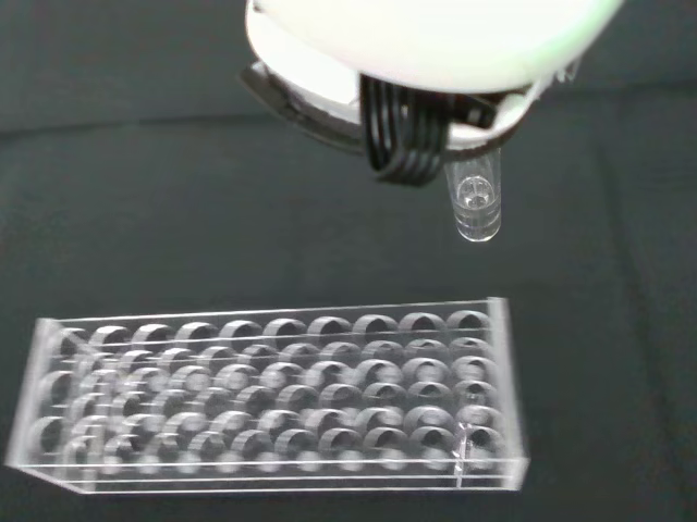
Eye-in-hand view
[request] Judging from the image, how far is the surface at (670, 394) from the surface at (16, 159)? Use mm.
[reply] 493 millimeters
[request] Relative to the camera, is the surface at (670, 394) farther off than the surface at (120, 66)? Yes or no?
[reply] No
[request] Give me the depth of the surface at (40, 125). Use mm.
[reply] 543 millimeters
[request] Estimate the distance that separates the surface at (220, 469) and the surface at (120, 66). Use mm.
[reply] 355 millimeters
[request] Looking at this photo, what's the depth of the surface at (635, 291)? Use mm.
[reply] 406 millimeters
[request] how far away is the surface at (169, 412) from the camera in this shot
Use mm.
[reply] 406 millimeters
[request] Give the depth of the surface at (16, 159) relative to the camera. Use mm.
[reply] 529 millimeters
